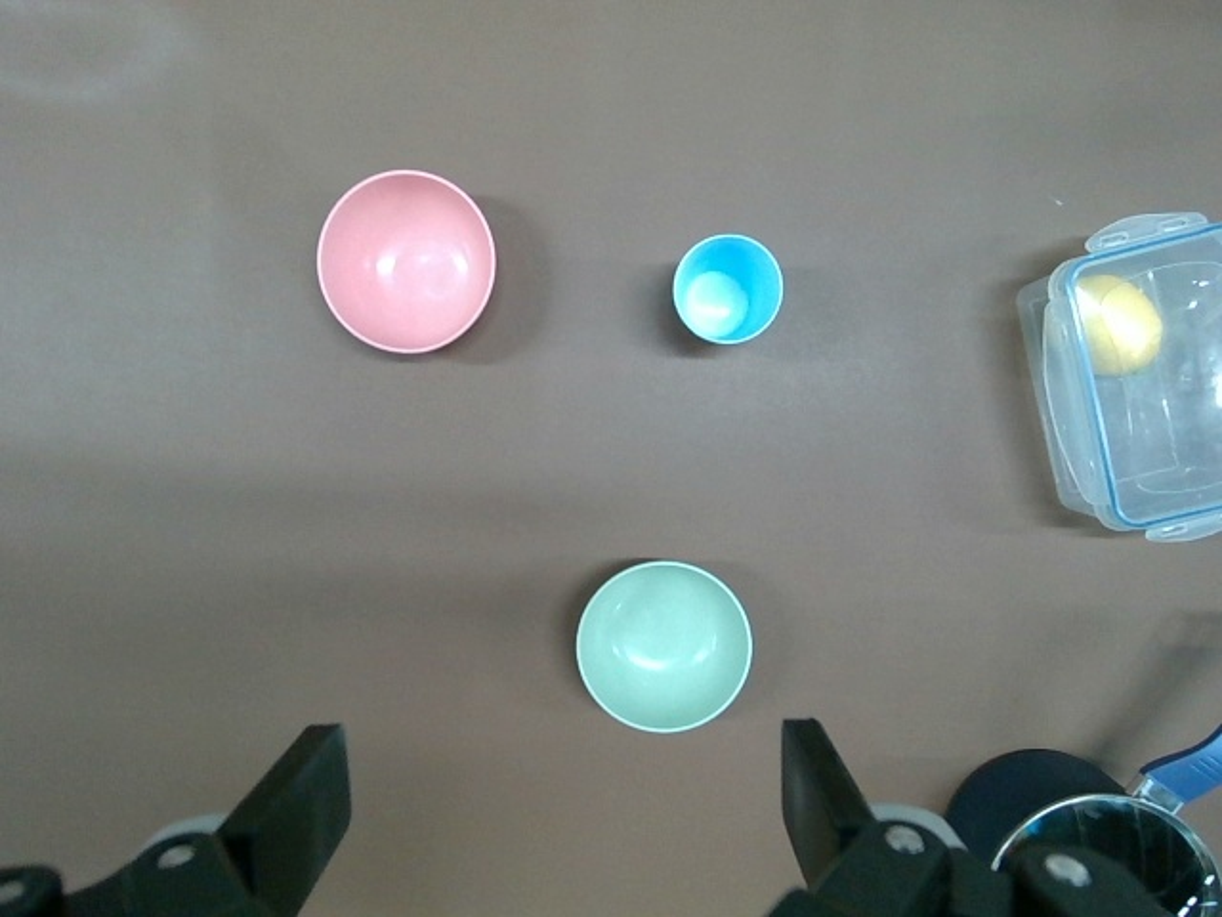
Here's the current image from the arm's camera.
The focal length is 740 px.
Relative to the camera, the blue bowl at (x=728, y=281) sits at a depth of 58.3 cm.
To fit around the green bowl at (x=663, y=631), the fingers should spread 13.7 cm.
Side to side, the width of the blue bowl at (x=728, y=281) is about 8.2 cm.
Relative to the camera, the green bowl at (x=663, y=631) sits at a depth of 61.2 cm.
